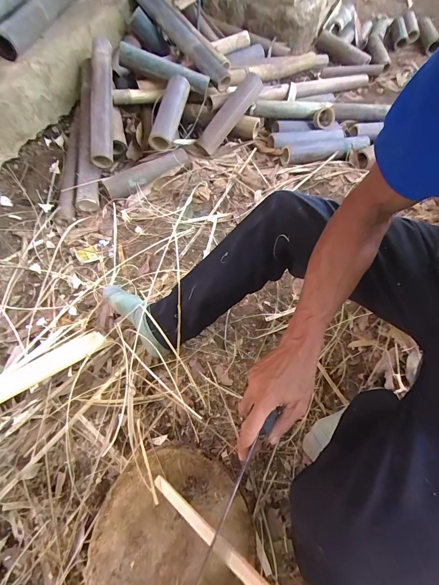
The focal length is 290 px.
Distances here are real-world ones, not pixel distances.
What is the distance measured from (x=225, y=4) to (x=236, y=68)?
1.662 ft

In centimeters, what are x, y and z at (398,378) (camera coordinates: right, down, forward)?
(46.9, 22.5, 75.8)

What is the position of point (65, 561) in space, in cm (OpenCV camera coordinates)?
(-29.4, 51.4, 55.4)

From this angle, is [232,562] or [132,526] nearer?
[232,562]

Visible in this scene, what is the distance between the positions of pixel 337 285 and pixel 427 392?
17.9 centimetres

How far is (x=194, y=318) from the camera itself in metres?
0.661

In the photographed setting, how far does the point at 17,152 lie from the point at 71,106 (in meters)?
0.277

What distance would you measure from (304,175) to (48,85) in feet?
3.093

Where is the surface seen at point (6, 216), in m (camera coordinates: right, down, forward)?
(-0.676, -0.241, 0.919)

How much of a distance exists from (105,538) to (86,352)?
390 millimetres

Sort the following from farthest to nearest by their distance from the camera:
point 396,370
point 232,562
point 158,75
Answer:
point 158,75 > point 396,370 > point 232,562

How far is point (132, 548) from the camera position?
16.64 inches

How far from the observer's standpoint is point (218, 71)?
1154mm

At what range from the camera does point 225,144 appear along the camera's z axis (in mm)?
1146

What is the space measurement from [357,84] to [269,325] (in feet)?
4.596

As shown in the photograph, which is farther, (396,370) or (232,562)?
(396,370)

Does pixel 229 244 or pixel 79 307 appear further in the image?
pixel 79 307

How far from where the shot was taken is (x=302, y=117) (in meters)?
1.214

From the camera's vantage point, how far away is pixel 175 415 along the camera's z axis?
696 millimetres

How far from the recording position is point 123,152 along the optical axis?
1.052 m

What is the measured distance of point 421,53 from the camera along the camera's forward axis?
1.678 metres

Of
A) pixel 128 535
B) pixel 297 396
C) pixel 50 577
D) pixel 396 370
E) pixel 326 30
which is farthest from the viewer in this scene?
pixel 326 30

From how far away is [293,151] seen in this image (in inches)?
43.76
